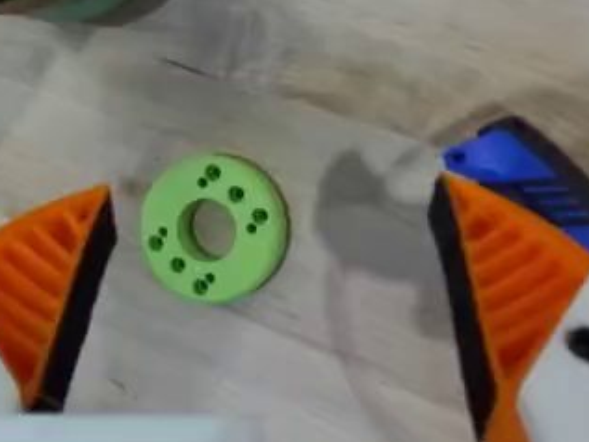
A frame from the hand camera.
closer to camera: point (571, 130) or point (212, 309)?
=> point (571, 130)
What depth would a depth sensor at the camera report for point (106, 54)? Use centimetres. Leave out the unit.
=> 42.9
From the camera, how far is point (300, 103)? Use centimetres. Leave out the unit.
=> 40.0
